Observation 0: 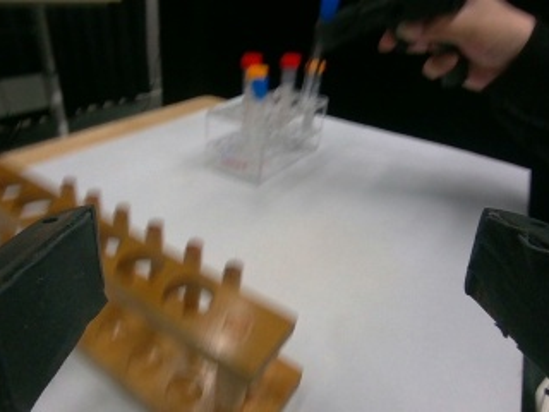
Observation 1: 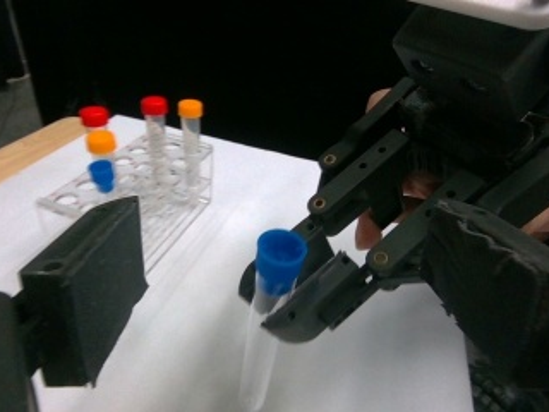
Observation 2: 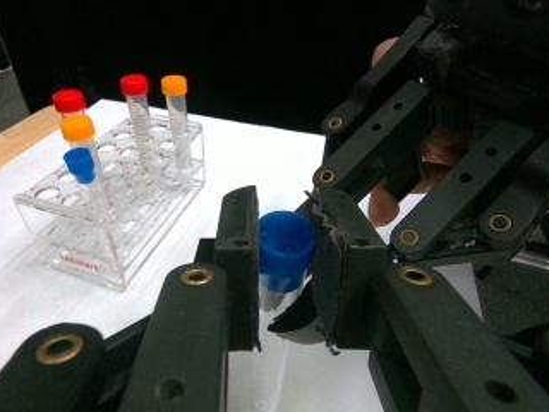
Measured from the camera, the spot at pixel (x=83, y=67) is 49.4 inches away.
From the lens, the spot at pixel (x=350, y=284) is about 3.0 inches away.
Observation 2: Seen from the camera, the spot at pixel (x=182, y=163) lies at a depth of 13.7 inches.
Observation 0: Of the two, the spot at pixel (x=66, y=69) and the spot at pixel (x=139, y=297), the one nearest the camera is the spot at pixel (x=139, y=297).
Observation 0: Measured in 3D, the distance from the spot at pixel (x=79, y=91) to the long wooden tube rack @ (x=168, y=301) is 97.6 inches.
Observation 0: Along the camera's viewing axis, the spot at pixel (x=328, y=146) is 21.9 inches out.
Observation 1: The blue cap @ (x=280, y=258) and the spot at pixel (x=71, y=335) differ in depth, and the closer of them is the spot at pixel (x=71, y=335).
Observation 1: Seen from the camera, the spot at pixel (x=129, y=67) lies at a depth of 44.7 inches.
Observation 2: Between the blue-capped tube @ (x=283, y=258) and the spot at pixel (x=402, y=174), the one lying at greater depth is the spot at pixel (x=402, y=174).
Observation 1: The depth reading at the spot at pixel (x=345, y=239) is 15.7 inches.
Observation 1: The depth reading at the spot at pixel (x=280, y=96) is 36.4 inches.
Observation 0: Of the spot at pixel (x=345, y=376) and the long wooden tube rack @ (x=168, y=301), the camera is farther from the spot at pixel (x=345, y=376).
